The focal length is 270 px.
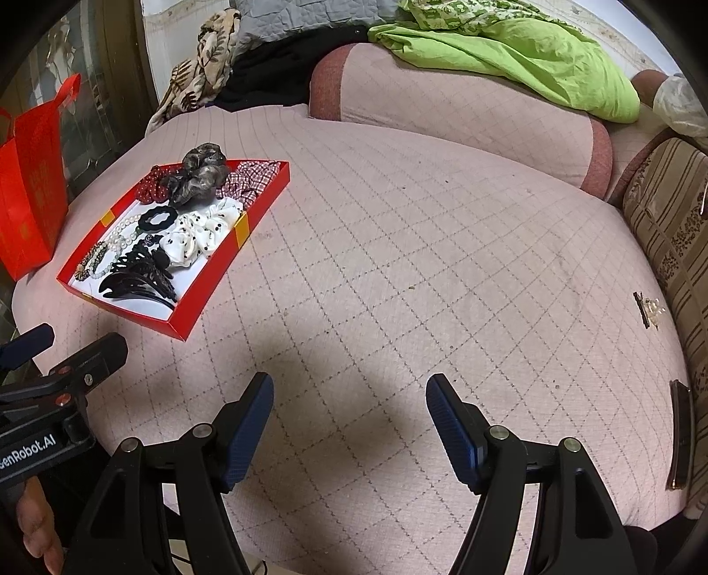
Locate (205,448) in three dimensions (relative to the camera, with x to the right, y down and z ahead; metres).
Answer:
(-0.043, 0.043, 0.064)

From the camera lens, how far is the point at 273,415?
0.172 meters

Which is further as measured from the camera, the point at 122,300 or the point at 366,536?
the point at 122,300

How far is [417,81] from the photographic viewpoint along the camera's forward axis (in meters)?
0.431

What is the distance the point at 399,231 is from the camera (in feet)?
0.946

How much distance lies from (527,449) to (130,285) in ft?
0.995

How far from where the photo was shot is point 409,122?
1.649ft

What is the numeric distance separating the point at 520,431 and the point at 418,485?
91mm

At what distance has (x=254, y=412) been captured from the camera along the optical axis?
0.087 metres

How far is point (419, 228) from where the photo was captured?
11.56 inches

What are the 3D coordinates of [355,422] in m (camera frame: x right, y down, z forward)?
(0.005, 0.079, 0.172)

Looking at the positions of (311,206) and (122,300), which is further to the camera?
(311,206)

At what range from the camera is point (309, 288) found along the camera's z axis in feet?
0.780

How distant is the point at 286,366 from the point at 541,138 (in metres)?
0.676

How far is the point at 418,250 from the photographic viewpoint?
0.273m

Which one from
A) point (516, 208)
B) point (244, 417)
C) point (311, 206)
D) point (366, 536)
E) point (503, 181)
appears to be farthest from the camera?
point (503, 181)

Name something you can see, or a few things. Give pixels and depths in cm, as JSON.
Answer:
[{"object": "pink quilted bed", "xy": [398, 266], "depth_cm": 25.9}]

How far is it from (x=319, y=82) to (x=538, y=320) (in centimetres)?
67.0
